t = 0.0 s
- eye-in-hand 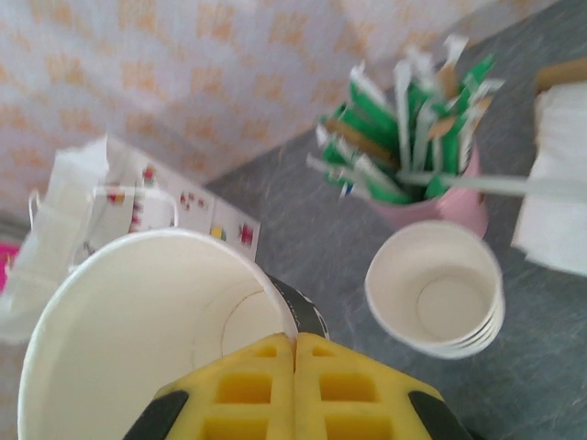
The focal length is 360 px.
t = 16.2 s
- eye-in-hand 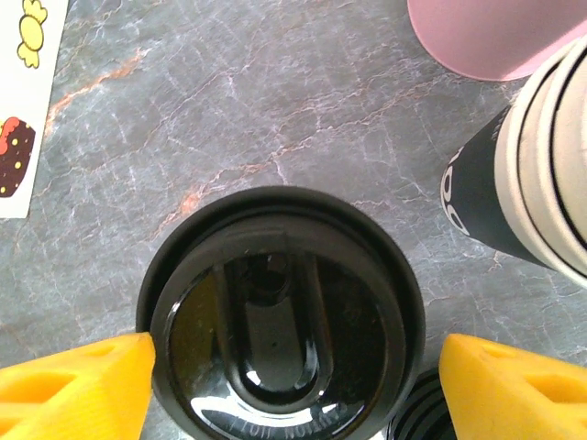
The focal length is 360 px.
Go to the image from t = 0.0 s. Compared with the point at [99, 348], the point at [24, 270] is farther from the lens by 0.255 m.
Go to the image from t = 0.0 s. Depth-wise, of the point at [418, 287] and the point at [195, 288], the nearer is the point at [195, 288].
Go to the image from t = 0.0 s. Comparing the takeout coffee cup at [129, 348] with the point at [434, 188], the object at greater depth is the point at [434, 188].
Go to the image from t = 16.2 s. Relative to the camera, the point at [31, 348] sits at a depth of 0.238 m.
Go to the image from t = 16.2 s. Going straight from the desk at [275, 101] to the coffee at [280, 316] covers 0.165 m.
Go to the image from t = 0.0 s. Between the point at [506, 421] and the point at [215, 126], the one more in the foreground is the point at [506, 421].
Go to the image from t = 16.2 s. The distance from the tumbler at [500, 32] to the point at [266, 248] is 0.166 m.
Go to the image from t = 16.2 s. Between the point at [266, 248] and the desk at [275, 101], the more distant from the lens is the desk at [275, 101].
